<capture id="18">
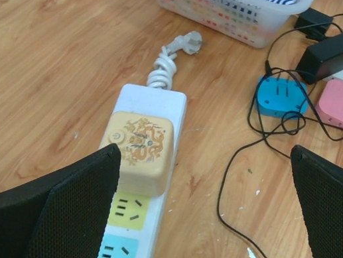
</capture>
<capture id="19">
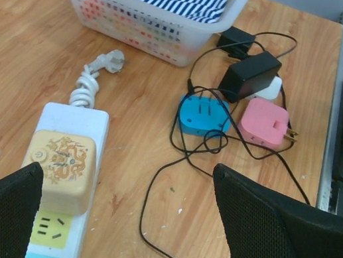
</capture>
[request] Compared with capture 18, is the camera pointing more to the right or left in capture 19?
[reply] right
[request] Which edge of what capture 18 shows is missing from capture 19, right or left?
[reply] left
